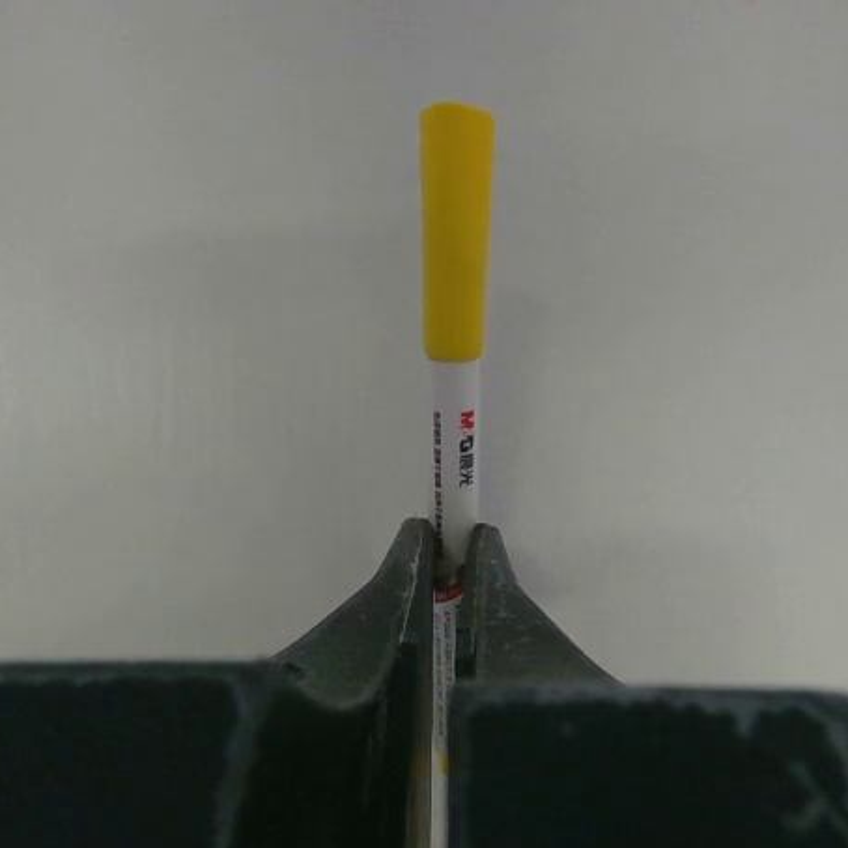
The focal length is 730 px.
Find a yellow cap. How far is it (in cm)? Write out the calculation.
Pixel: (456, 131)
Edge pixels: (457, 103), (457, 361)
Span in the image = 361 − 103 = 258 px
Actual span ≈ 4.2 cm
Distance = focal length × actual span ÷ span in the image = 730 × 4.2 ÷ 258 = 11.9 cm
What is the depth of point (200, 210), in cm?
16.9
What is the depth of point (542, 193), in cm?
19.6
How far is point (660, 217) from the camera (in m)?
0.21
